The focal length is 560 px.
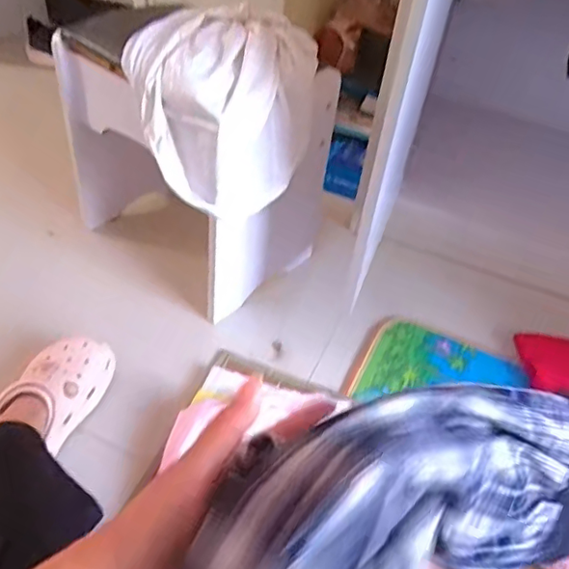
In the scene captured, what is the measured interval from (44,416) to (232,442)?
19.65 inches

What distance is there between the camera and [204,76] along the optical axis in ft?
2.29

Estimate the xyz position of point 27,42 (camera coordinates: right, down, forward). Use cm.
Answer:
(-74.8, -70.3, 163.1)

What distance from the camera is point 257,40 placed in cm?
72.5

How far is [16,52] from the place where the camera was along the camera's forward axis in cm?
166.7

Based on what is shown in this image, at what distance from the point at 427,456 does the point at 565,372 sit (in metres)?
0.77

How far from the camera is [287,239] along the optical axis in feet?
3.31

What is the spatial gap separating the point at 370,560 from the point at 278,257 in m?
0.81

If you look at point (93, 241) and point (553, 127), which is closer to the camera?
point (93, 241)

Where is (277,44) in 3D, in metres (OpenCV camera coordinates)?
(-0.010, -0.317, 0.743)

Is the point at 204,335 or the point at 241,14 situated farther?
the point at 204,335

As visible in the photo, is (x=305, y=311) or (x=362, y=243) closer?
(x=362, y=243)

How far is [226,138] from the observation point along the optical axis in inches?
28.03

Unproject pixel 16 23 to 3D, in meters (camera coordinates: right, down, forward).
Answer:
(-0.794, -0.774, 1.662)

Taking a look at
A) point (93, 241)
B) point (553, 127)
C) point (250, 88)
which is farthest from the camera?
point (553, 127)

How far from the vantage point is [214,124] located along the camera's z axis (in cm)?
69.5

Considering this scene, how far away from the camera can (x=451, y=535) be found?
286mm

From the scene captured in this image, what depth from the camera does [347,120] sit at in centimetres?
128.6

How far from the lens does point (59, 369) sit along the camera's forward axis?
74.6 centimetres

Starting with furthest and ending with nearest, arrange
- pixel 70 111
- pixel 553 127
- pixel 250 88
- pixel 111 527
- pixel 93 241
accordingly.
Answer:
1. pixel 553 127
2. pixel 93 241
3. pixel 70 111
4. pixel 250 88
5. pixel 111 527

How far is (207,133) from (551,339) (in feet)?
2.14

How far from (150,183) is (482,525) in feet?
3.06

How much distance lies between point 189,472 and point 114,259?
2.977 feet
